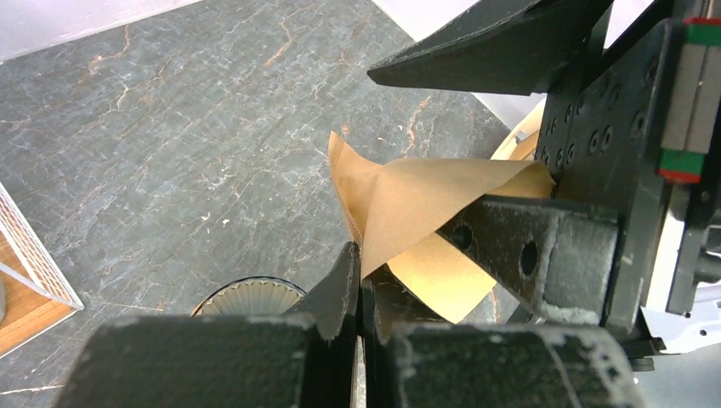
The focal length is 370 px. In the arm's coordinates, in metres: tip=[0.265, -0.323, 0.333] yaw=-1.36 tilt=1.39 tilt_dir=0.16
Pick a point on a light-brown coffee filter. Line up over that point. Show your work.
Light-brown coffee filter: at (409, 200)
Spot straight below the gripper: (362, 250)
Offset right in the image ≈ 0.008 m
Offset up in the image ≈ 0.008 m
Image right, in the arm's axes = (cos(yaw), sin(yaw)) = (cos(-1.36), sin(-1.36)) = (0.209, -0.978)
Image up, in the arm's axes = (-sin(yaw), cos(yaw)) = (0.978, 0.209)
Move = offset right · image right + offset up · image up = 0.008 · (0.209, -0.978) + 0.008 · (0.978, 0.209) = (0.009, -0.006) m
Goal = tip + move = (0.265, -0.323) + (0.009, -0.006) = (0.274, -0.329) m
Length of the move = √(0.009² + (-0.006)²) = 0.011 m
Lined up before moving (within 0.02 m)? 0.011 < 0.02, so yes
